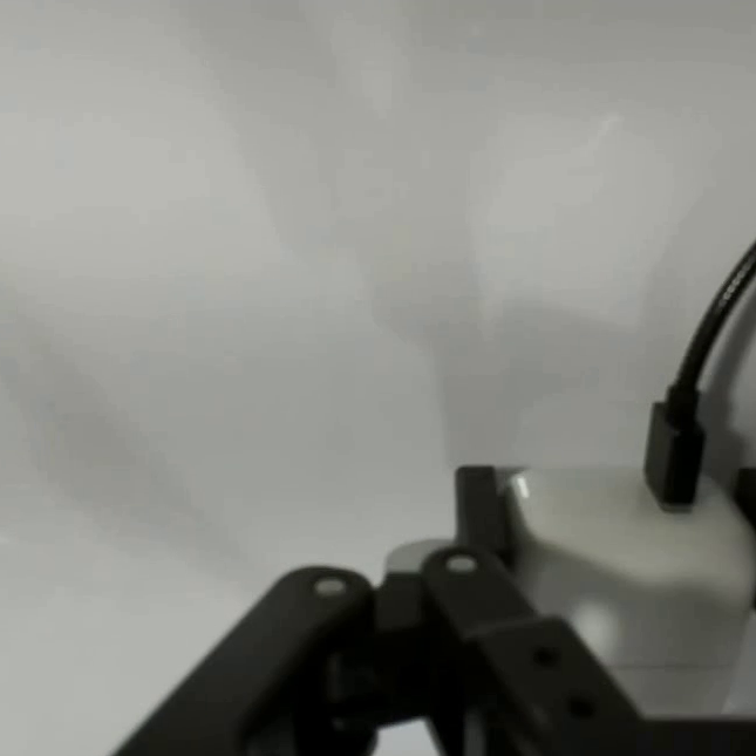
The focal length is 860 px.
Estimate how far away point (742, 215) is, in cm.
15.5
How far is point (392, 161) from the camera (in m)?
0.160
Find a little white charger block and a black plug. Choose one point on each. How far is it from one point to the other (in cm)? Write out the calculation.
Little white charger block: at (641, 570), depth: about 14.1 cm
Black plug: at (679, 437), depth: about 14.7 cm
Offset in the image plane: about 2.3 cm
Depth offset = 14.7 - 14.1 = 0.6 cm
Distance = sqrt(offset in the image plane^2 + depth offset^2) = sqrt(2.3^2 + 0.6^2) = 2.4 cm
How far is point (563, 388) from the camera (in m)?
0.172
